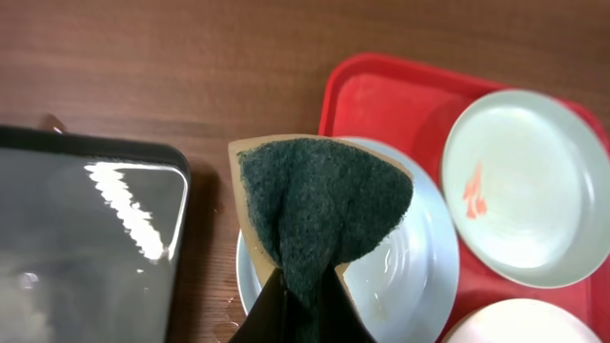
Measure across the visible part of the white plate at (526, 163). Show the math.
True size ≈ 18.4 cm
Edge pixels: (526, 91), (526, 284)
Size in the image = 284 - 91 = 193 px
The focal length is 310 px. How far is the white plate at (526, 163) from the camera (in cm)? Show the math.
Depth = focal length · true size / size in the image = 310 · 18.4 / 193 = 29.6 cm
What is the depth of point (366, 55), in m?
0.293
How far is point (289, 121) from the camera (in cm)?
28.5
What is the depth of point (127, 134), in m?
0.261
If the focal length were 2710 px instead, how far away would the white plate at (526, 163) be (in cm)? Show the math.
Depth = focal length · true size / size in the image = 2710 · 18.4 / 193 = 258.4 cm
